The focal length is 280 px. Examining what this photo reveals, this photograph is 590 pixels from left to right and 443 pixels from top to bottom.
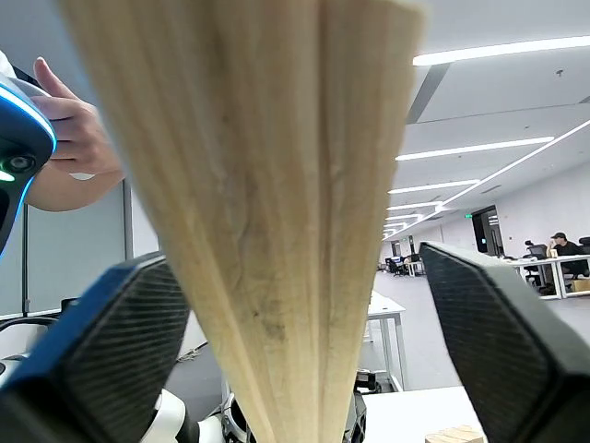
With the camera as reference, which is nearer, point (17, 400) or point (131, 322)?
point (17, 400)

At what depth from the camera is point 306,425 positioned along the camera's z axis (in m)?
0.106

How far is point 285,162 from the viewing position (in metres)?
0.040

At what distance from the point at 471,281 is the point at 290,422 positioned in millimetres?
79

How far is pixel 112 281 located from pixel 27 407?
0.092ft

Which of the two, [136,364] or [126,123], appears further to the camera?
[136,364]

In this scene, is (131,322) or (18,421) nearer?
(18,421)

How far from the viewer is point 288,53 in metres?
0.032

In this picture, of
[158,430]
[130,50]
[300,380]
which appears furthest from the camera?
[158,430]

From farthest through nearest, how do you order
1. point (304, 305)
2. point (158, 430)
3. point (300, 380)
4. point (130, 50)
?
point (158, 430), point (300, 380), point (304, 305), point (130, 50)

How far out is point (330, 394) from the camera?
3.77 inches

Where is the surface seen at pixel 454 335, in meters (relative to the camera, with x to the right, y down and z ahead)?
(0.041, 0.028, 0.077)

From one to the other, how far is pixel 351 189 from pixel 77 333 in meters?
0.055

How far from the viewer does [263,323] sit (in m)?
0.064

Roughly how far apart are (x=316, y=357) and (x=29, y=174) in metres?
0.215

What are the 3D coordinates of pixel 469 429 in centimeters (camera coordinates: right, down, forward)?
(32.1, 37.9, 54.4)

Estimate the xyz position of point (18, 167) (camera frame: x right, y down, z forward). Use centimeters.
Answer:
(-17.0, -4.0, 16.4)

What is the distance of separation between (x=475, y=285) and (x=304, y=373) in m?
0.052

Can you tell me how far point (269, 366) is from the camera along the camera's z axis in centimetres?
7.6

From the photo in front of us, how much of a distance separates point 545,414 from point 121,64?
7.8cm

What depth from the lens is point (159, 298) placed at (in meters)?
0.077

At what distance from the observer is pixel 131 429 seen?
0.223 feet

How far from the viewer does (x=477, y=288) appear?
6.4 cm
